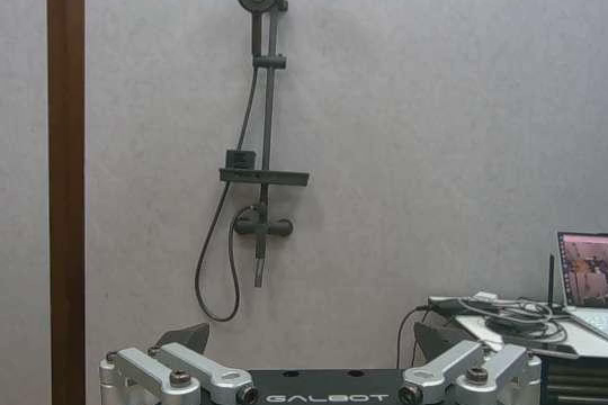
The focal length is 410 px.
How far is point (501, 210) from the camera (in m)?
1.277
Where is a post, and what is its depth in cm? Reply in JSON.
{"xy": [66, 225], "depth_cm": 64.9}
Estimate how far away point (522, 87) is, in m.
1.243
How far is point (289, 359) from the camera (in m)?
1.332
